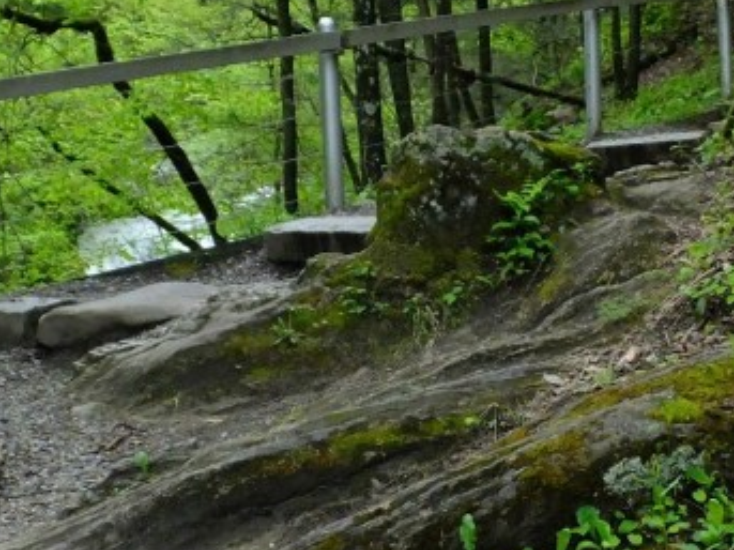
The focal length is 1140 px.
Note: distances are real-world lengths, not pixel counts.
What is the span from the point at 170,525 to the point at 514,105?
49.1ft

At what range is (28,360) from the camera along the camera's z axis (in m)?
6.28

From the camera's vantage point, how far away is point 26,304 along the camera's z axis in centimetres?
658

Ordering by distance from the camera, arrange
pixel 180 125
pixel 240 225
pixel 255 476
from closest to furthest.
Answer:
pixel 255 476 < pixel 240 225 < pixel 180 125

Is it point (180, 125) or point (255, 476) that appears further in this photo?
point (180, 125)

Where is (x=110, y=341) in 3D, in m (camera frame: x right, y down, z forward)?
(-1.40, 0.36, 6.28)

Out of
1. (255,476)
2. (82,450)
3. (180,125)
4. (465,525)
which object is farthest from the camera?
(180,125)

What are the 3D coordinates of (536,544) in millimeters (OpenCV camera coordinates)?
(504, 801, 3393)

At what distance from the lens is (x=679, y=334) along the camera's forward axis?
4.31m

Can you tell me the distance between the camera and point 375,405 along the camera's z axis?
4421mm

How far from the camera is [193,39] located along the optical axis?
18.5 meters

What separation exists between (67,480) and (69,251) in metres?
12.9

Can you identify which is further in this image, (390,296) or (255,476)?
(390,296)

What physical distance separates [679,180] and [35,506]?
3.79 meters

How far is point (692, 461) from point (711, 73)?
12.5 meters

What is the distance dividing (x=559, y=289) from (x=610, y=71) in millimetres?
16340

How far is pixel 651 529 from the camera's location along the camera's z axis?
3.20m

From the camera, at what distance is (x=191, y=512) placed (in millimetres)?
4235

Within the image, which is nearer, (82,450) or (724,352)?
(724,352)

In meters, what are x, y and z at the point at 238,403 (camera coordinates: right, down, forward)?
(-0.59, 0.59, 5.31)

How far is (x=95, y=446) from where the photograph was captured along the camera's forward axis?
5.19m

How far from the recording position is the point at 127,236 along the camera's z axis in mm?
24359

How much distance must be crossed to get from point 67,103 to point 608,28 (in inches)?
410
